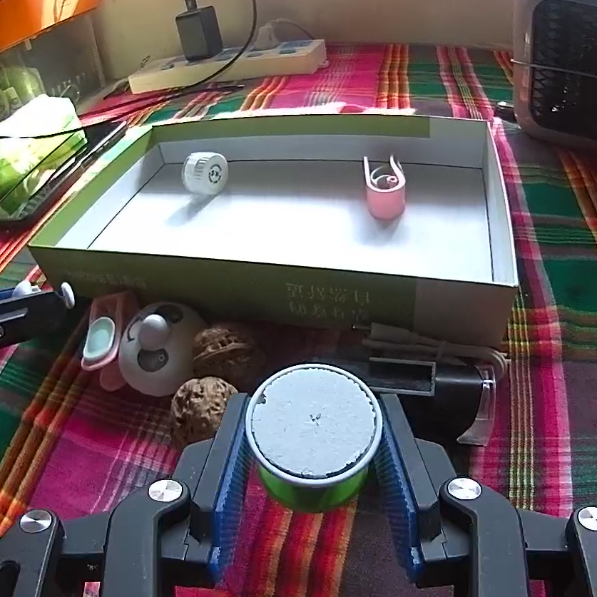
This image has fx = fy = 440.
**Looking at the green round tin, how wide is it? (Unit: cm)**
3.3

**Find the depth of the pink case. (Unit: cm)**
17.1

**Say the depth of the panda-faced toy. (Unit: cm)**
16.9

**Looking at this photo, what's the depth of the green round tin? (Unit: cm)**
10.1

